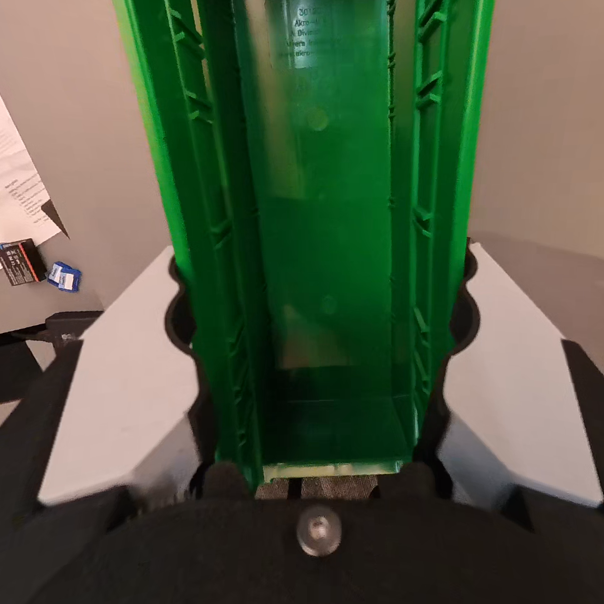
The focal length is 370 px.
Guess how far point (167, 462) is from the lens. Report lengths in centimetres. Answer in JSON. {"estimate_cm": 6.9}
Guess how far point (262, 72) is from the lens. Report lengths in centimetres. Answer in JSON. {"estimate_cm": 16.8}
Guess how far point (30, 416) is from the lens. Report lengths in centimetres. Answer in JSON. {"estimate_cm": 7.3}
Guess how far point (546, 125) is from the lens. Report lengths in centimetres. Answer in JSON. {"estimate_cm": 25.3}
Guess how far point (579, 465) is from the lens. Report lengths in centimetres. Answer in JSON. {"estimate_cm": 6.0}
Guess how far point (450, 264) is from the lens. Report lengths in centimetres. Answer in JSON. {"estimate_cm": 11.6}
